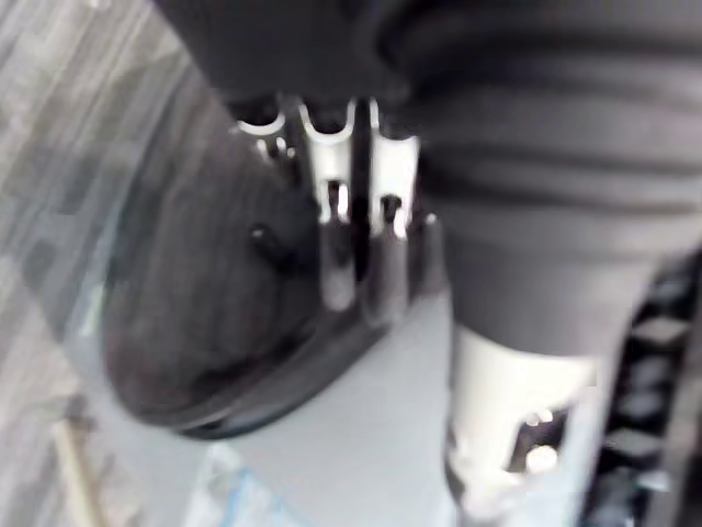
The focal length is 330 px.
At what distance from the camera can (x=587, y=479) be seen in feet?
0.303

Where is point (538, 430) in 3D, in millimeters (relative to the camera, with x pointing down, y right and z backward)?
(28, 31, -59)

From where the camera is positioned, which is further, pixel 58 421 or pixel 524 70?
pixel 58 421

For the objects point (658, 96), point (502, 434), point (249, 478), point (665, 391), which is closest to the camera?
point (658, 96)

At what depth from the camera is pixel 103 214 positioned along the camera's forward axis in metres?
0.517

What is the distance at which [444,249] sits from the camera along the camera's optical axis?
2.50 inches

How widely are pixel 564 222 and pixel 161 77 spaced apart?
2.424 ft

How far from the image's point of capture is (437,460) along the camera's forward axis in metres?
0.107

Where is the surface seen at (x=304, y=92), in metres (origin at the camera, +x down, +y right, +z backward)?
(-0.037, -0.012, -0.069)

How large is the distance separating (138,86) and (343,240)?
0.663m

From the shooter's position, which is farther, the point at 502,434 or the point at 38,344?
the point at 38,344

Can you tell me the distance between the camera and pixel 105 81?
529mm

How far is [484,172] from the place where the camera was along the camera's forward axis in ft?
0.155

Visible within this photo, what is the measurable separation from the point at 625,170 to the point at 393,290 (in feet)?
0.256

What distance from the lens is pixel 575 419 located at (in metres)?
0.098

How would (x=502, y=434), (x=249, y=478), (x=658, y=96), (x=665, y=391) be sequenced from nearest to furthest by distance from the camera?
(x=658, y=96) < (x=502, y=434) < (x=665, y=391) < (x=249, y=478)

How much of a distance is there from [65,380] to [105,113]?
0.431 m

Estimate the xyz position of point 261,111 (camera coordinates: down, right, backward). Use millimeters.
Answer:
(-43, -27, -90)

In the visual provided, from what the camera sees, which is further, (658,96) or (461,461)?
(461,461)

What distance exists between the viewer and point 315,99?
69 mm

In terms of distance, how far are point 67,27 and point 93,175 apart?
0.701ft

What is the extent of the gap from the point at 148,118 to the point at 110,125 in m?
0.061

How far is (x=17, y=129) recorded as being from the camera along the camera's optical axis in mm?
458
